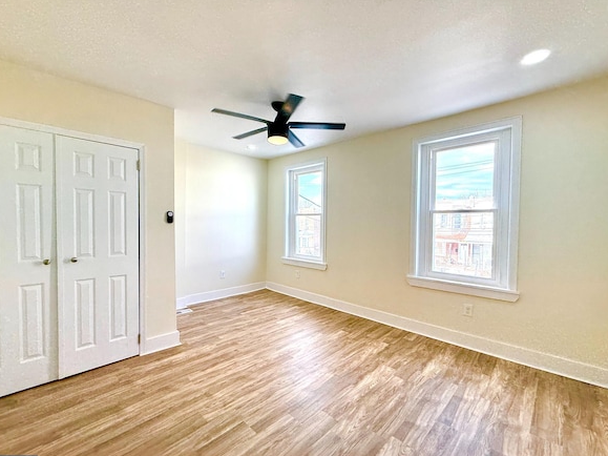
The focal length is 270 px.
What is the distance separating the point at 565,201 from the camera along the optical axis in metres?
2.48

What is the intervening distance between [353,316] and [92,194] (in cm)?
336

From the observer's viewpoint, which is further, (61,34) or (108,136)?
(108,136)

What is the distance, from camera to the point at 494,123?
2814 mm

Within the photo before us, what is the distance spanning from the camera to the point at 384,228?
3.64 metres

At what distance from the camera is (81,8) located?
58.0 inches

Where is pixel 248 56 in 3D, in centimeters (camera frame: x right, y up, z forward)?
(-40, 122, 193)

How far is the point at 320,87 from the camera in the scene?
2.41 metres

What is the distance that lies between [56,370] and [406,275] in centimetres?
359

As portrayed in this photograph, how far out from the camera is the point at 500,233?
9.29 ft

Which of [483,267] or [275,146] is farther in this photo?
[275,146]

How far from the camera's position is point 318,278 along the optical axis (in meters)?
4.45

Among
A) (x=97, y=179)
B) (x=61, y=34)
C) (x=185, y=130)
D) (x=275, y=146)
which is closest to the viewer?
(x=61, y=34)

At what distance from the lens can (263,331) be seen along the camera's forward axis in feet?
10.6

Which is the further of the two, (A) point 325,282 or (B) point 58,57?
(A) point 325,282

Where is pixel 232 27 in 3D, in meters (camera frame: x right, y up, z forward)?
(-0.44, 1.22, 1.65)

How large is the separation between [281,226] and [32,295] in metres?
3.52

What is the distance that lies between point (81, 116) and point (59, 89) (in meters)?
0.23

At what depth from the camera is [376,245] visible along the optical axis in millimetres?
3724

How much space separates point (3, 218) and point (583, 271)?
464 cm

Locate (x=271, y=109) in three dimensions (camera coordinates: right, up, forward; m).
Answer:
(-0.35, 1.24, 2.86)

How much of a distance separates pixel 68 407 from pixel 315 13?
3030 millimetres

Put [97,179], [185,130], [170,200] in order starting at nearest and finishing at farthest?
1. [97,179]
2. [170,200]
3. [185,130]
